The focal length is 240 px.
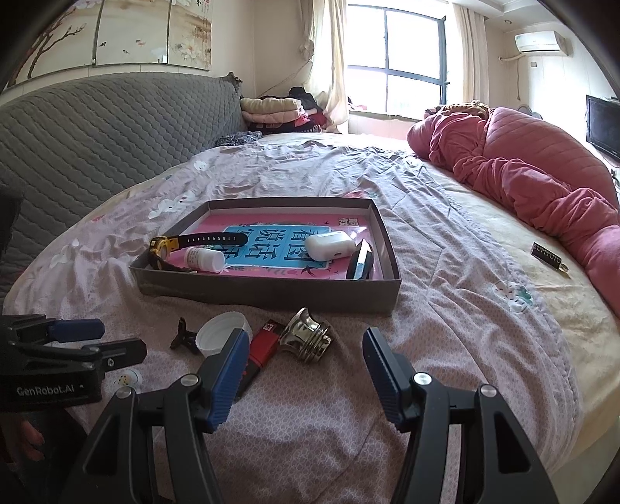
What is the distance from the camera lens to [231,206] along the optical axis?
1.334 feet

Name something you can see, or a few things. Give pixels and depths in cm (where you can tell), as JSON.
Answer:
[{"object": "white pill bottle", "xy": [205, 259], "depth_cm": 25.2}, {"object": "pink quilt", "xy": [543, 182]}, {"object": "white earbud case", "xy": [329, 245], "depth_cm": 26.9}, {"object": "metal knob", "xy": [308, 335], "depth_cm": 17.4}, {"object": "grey quilted headboard", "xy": [97, 128]}, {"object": "black hair clip", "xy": [184, 339], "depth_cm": 18.7}]

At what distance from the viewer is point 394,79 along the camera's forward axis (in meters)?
2.411

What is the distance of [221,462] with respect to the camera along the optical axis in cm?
11.1

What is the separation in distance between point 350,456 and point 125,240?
18.93 inches

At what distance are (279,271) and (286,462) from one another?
7.60 inches

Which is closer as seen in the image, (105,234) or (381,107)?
(105,234)

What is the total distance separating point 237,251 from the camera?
0.301 meters

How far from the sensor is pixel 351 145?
0.988 m

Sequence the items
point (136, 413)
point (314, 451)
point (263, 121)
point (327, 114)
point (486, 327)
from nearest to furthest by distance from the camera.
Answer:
point (136, 413)
point (314, 451)
point (486, 327)
point (263, 121)
point (327, 114)

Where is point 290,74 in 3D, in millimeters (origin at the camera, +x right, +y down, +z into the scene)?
(-192, -2269, 2041)

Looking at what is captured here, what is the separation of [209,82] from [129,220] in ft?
4.590

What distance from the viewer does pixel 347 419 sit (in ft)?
0.449

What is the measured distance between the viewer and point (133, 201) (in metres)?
0.508

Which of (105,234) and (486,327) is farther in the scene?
(105,234)

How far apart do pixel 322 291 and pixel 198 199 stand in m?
0.416

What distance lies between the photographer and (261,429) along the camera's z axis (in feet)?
0.430

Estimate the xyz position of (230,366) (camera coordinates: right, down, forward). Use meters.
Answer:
(-0.031, 0.038, 0.086)
